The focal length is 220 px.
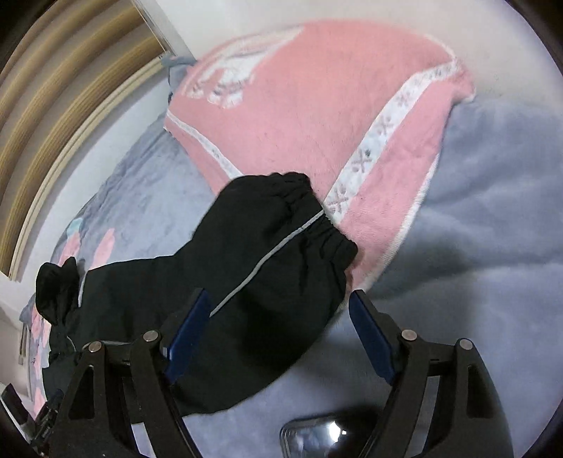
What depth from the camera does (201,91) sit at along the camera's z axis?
318 mm

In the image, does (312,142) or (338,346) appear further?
(312,142)

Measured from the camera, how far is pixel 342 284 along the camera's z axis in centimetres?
15.3

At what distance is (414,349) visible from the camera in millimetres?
60

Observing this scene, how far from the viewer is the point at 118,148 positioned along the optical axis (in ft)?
2.15

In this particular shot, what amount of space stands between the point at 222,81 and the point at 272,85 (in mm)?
129

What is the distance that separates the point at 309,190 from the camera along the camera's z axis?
174 mm

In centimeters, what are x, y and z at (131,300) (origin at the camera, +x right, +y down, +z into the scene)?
(-17.6, 7.7, 20.3)

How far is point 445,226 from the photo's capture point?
137mm

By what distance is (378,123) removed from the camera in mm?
155

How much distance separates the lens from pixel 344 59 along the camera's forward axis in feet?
0.54

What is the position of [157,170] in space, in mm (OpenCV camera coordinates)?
(-315, -166, 472)

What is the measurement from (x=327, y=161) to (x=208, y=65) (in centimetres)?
40.8

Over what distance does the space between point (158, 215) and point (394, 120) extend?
0.39 m

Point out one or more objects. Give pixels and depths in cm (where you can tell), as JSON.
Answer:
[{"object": "dark phone", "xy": [317, 437]}, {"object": "pink pillow", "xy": [317, 106], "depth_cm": 17.3}]

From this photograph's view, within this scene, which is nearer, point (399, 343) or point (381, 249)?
point (399, 343)

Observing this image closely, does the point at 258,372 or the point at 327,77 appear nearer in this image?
the point at 258,372

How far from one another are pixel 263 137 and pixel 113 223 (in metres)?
0.50
